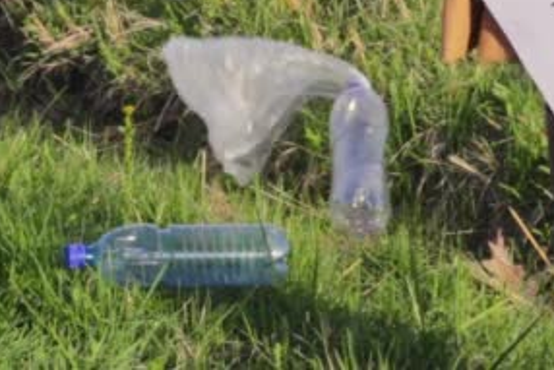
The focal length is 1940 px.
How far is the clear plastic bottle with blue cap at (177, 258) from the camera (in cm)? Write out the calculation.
Endpoints: (65, 254), (290, 254)
True size ≈ 38.1 cm
Apparent size = 290 - 65 = 225 px
Depth = focal length · true size / apparent size = 1940 · 38.1 / 225 = 328.5 cm
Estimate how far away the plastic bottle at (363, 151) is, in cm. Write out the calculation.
Endpoints: (360, 84), (359, 235)
True size ≈ 29.1 cm
Apparent size = √((360 - 359)² + (235 - 84)²) = 151 px
Depth = focal length · true size / apparent size = 1940 · 29.1 / 151 = 373.9 cm
